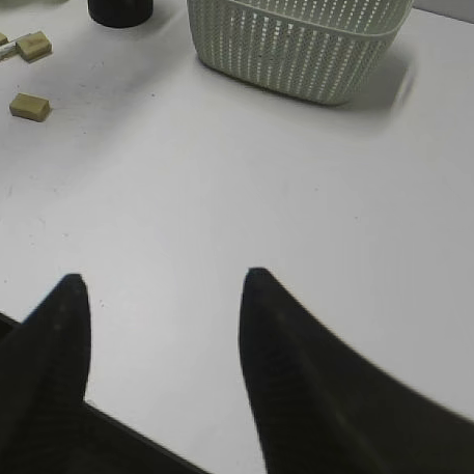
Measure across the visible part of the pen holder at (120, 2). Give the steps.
Real size ~ 7.6 cm
Opposite edges: (87, 2), (152, 2)
Size in the image = 152 - 87 = 65 px
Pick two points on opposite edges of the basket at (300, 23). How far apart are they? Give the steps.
Real size ~ 19.1 cm
Opposite edges: (193, 40), (393, 40)
Size in the image = 393 - 193 = 200 px
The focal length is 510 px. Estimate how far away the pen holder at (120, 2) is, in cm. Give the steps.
Depth = focal length * real size / size in the image = 510 * 7.6 / 65 = 59.6 cm
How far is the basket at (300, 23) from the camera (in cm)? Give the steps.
Depth = focal length * real size / size in the image = 510 * 19.1 / 200 = 48.7 cm
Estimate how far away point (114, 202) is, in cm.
43.4
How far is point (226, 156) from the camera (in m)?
0.469
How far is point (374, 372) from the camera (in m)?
0.079
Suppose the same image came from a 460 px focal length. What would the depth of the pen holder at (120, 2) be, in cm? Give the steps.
Depth = focal length * real size / size in the image = 460 * 7.6 / 65 = 53.8 cm
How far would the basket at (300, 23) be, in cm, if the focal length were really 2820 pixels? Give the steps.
Depth = focal length * real size / size in the image = 2820 * 19.1 / 200 = 269.3 cm
